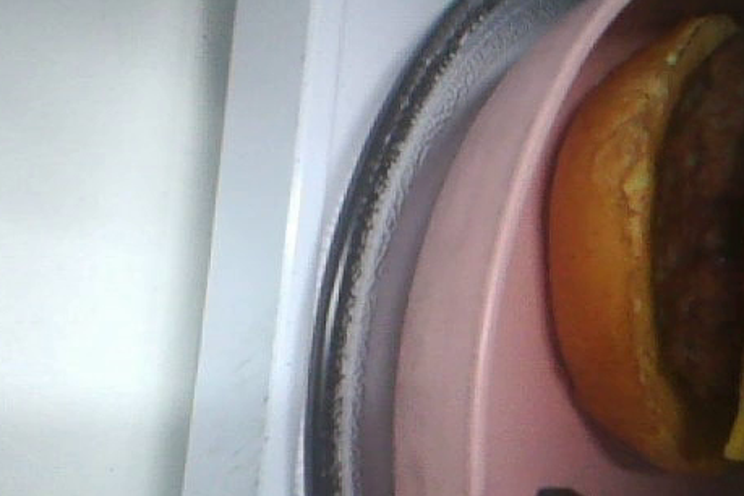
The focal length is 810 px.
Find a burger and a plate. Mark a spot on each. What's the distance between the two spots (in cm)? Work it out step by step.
Burger: pixel (678, 245), depth: about 17.0 cm
Plate: pixel (475, 472), depth: about 13.4 cm
Difference across the image: about 6.5 cm
Depth difference = 17.0 - 13.4 = 3.6 cm
Straight-line distance = sqrt(difference across the image^2 + depth difference^2) = sqrt(6.5^2 + 3.6^2) = 7.4 cm
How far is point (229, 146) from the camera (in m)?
0.17
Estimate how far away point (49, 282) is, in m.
0.17
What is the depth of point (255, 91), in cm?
16.6
